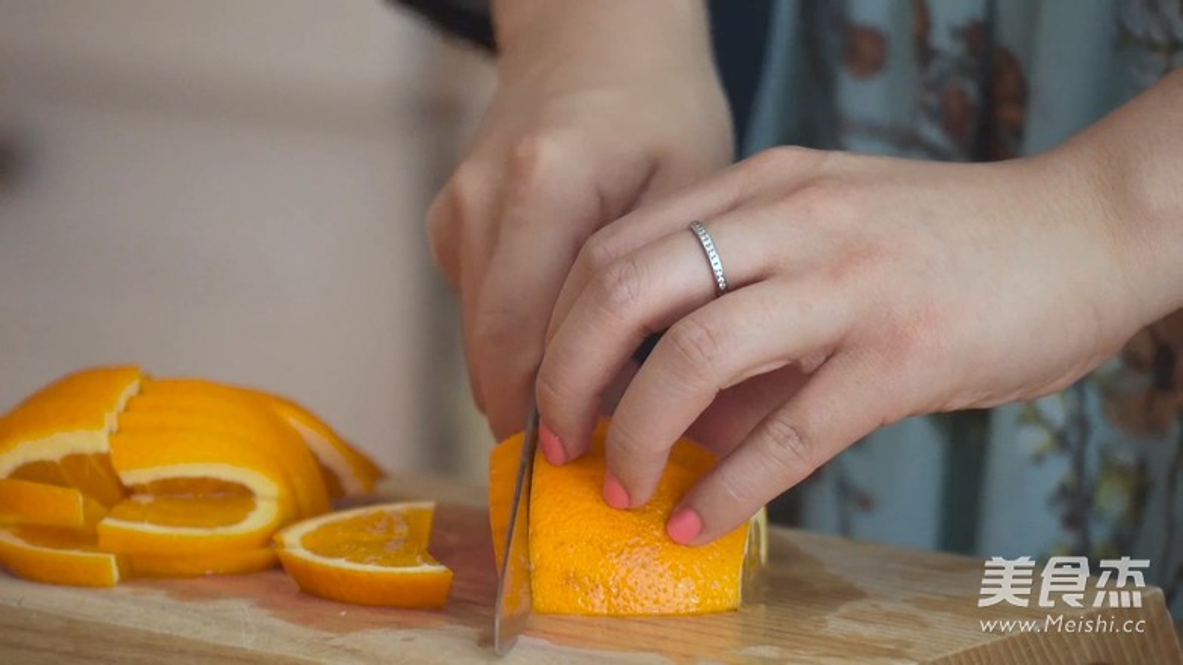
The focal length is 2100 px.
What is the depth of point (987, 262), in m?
0.488
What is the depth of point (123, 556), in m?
0.551
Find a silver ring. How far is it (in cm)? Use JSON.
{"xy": [710, 256], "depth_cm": 49.3}
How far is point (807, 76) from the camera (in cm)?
68.1
